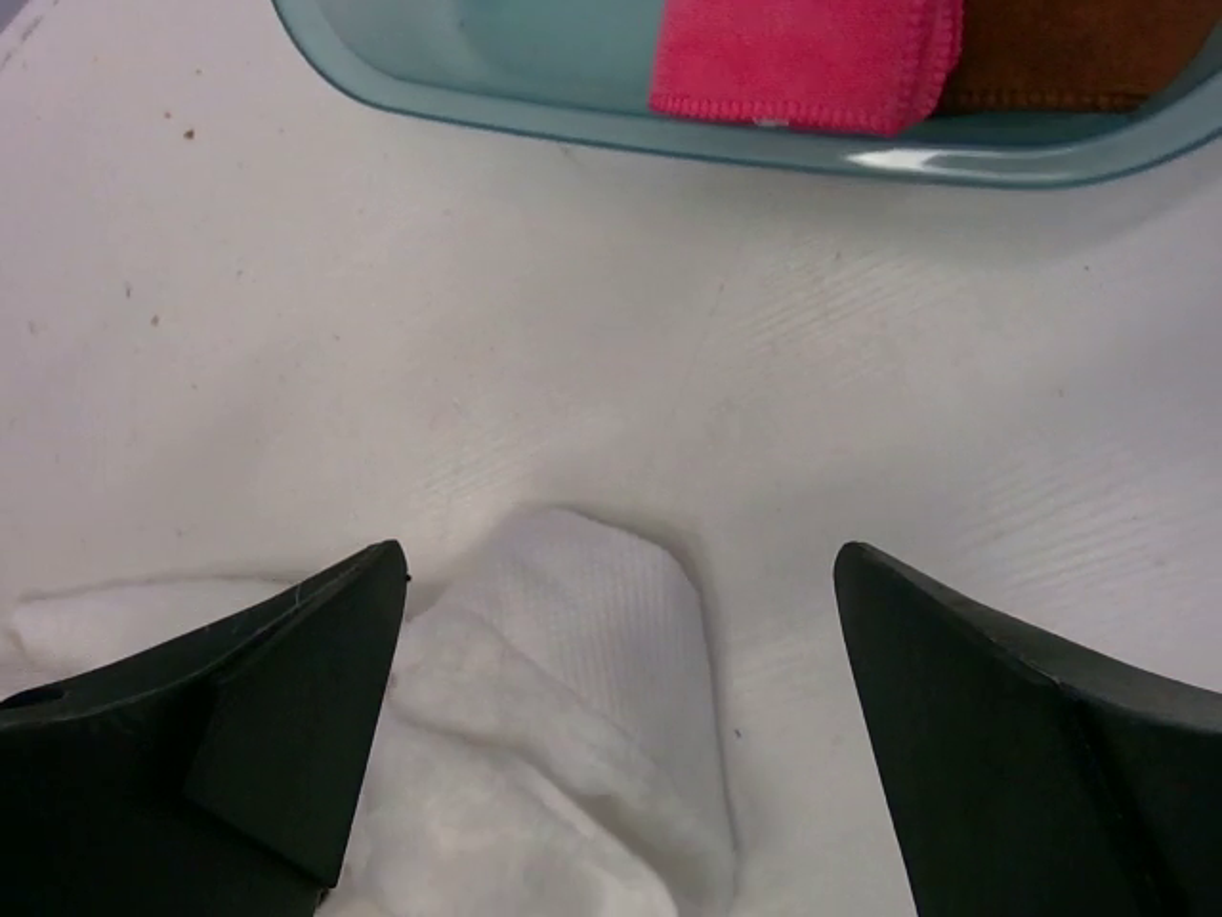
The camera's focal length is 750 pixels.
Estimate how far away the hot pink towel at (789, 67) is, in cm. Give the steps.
Real span ~ 9.2 cm
Edge pixels: (655, 67), (951, 67)
Span in pixels = 951 - 655 = 296 px
Depth = focal length * real span / span in pixels = 750 * 9.2 / 296 = 23.3 cm
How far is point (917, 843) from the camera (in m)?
0.110
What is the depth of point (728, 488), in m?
0.326
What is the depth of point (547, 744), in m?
0.287
